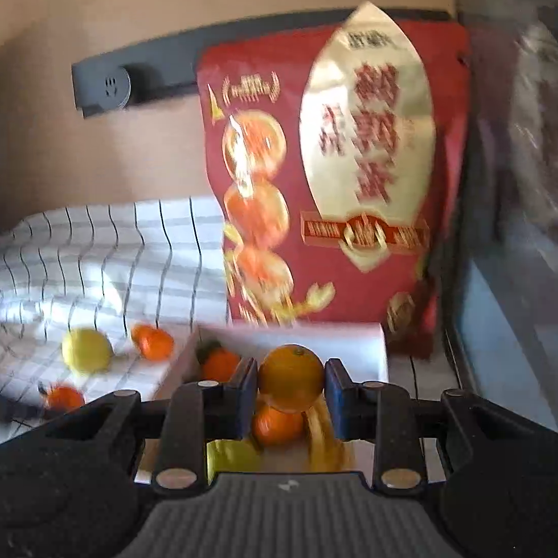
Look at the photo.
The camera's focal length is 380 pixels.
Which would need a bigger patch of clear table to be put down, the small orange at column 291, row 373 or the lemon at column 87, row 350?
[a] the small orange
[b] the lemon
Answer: [b] the lemon
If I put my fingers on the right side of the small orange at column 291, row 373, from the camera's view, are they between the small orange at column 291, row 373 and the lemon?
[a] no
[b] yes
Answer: [a] no
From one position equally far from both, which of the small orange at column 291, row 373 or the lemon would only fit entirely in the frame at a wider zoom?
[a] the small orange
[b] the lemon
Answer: [b] the lemon
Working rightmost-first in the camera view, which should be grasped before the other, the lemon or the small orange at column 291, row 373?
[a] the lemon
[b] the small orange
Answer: [b] the small orange
